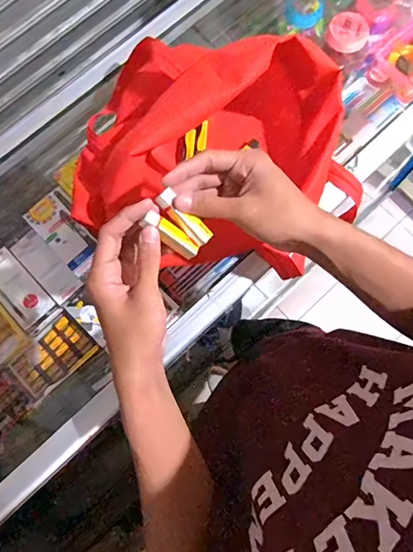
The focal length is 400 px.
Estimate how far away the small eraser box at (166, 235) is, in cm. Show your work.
Edge pixels: (145, 215), (195, 255)
True size ≈ 6.0 cm
Size in pixels = sqrt((195 - 145)^2 + (255 - 215)^2) = 64 px
Depth = focal length * true size / size in pixels = 400 * 6.0 / 64 = 37.5 cm
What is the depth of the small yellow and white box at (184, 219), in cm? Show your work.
Edge pixels: (160, 193), (208, 242)
True size ≈ 6.3 cm
Size in pixels = sqrt((208 - 160)^2 + (242 - 193)^2) = 69 px
Depth = focal length * true size / size in pixels = 400 * 6.3 / 69 = 36.5 cm
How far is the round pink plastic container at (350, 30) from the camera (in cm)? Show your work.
Edge pixels: (325, 33), (369, 33)
True size ≈ 7.5 cm
Size in pixels = 369 - 325 = 44 px
Depth = focal length * true size / size in pixels = 400 * 7.5 / 44 = 68.2 cm
